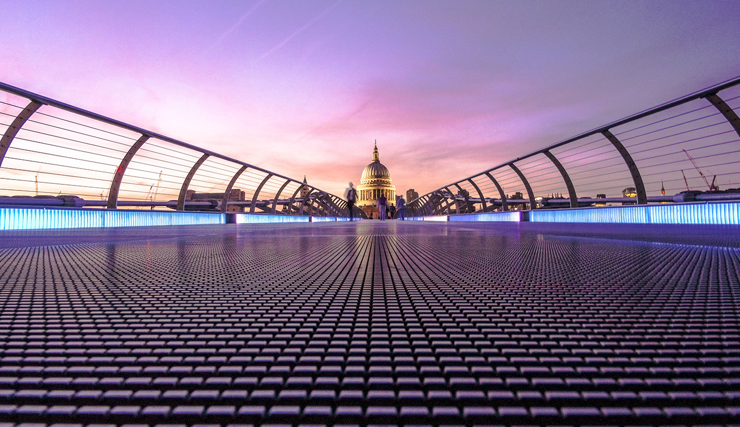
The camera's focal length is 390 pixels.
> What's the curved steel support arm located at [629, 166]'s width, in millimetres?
108 millimetres.
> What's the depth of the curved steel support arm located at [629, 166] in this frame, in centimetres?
474.4 centimetres.
